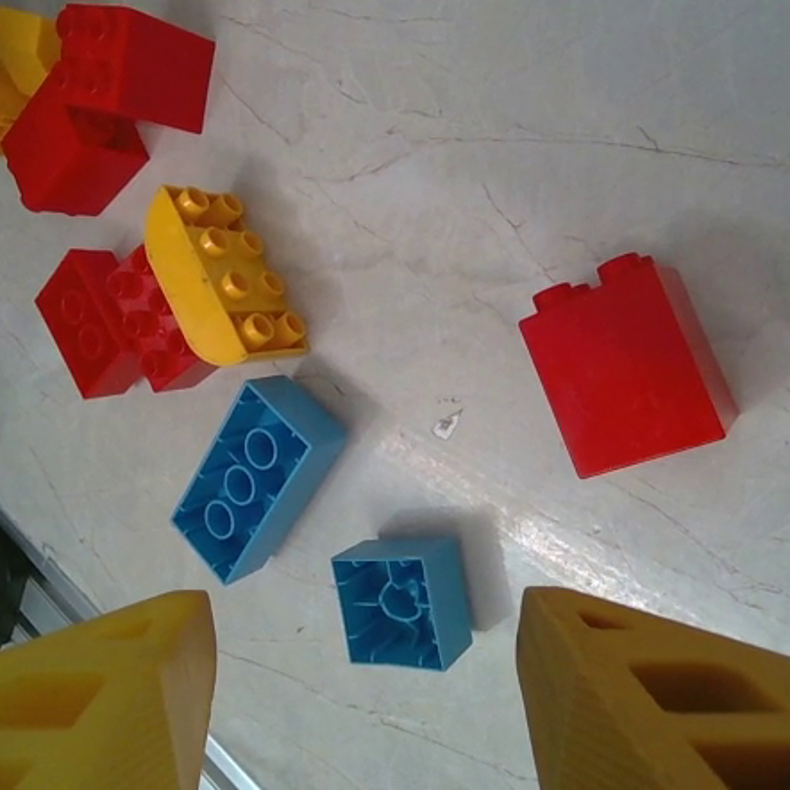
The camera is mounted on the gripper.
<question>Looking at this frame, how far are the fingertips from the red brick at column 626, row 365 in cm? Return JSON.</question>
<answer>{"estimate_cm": 8.6}</answer>
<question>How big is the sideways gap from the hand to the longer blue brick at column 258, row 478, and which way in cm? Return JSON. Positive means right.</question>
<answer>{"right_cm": -3.2}</answer>
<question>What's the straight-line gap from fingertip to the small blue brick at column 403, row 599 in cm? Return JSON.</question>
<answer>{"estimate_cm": 12.1}</answer>
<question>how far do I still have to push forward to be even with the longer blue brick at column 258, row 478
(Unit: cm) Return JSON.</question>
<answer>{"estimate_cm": 11.6}</answer>
